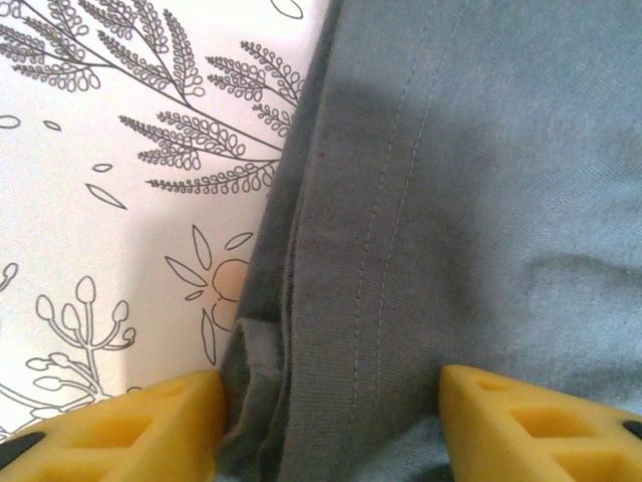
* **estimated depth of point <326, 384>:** 8.0 centimetres
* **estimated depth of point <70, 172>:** 8.2 centimetres
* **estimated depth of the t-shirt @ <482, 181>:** 9.6 centimetres
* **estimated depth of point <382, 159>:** 8.7 centimetres
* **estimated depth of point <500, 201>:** 9.8 centimetres
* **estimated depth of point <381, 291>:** 8.8 centimetres
